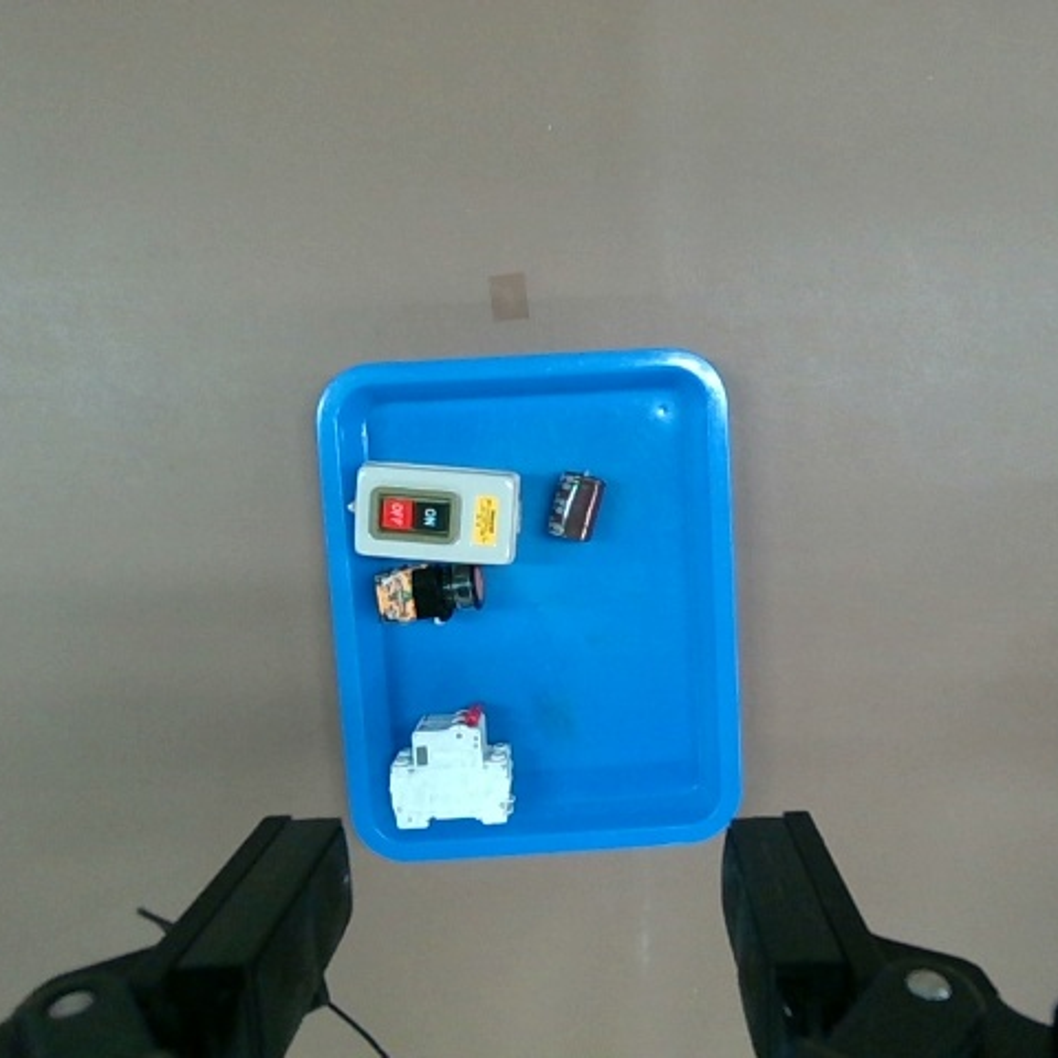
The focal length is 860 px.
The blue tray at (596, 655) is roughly 260 millimetres across.
